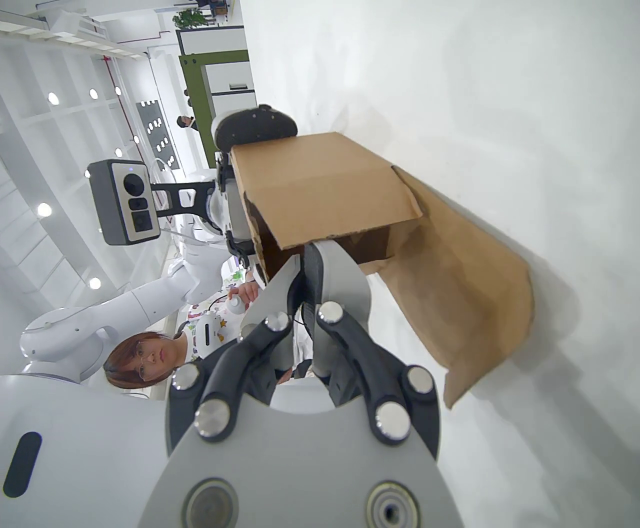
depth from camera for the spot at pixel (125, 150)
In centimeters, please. ~563.1cm
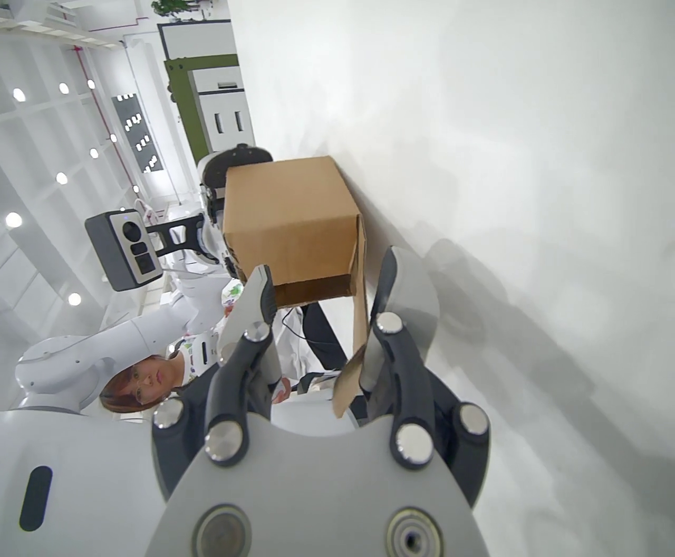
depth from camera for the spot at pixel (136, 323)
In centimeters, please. ~50.6cm
